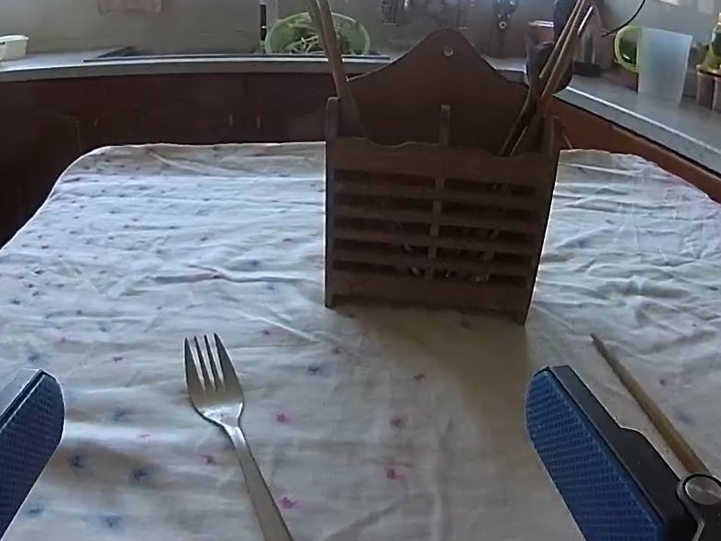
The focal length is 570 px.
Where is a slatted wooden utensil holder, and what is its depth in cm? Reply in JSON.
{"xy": [441, 220], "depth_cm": 34.8}
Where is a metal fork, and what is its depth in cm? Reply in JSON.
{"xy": [216, 394], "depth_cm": 29.0}
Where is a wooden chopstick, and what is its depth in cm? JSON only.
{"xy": [665, 428], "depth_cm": 24.4}
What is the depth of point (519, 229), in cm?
33.9
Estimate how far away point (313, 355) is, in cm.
32.8
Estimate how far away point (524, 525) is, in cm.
20.2
